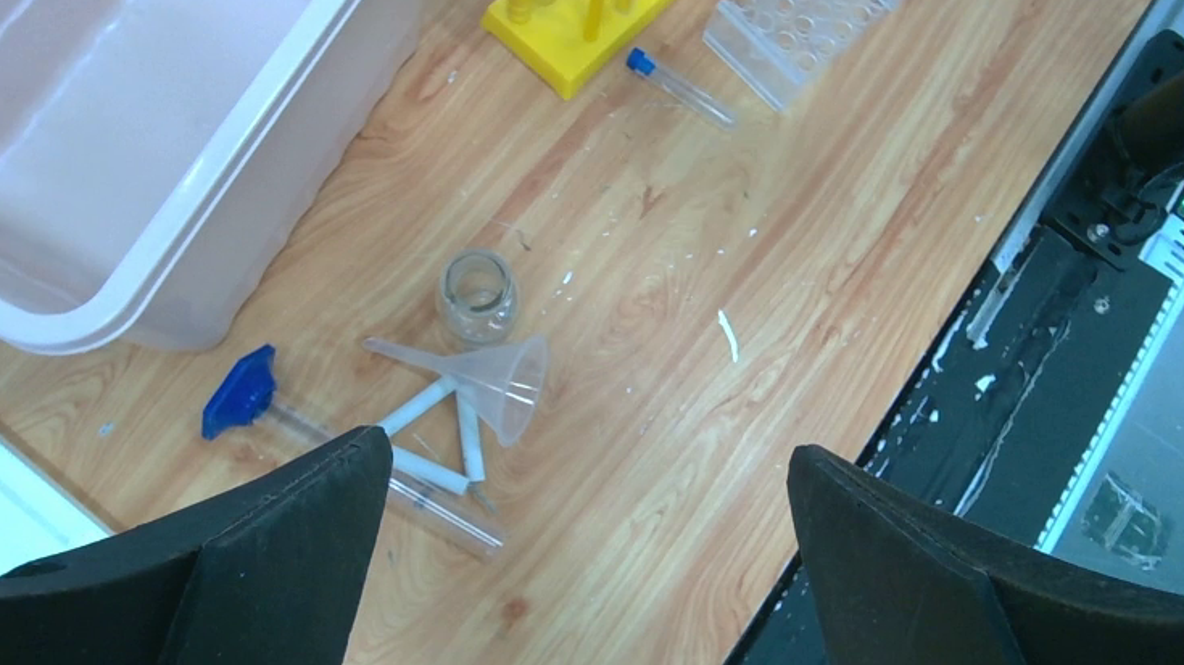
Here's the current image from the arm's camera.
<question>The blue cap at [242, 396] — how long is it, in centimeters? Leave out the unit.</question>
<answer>5.4</answer>
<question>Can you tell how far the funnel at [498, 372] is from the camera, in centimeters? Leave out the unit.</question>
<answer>37.9</answer>
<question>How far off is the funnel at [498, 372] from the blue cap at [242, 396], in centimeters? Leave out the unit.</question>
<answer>13.1</answer>
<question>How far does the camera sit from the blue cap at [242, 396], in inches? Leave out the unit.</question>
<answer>14.0</answer>
